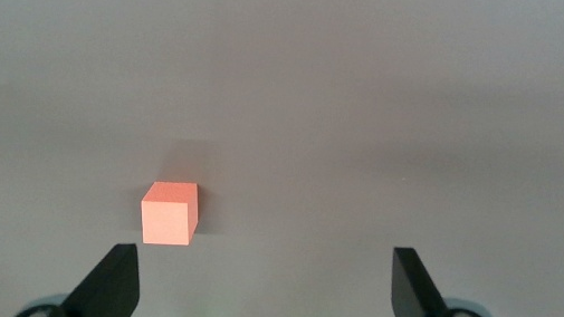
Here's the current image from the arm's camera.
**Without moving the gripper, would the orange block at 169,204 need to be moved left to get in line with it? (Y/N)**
N

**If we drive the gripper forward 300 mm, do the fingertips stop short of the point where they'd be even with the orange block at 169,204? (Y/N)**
Y

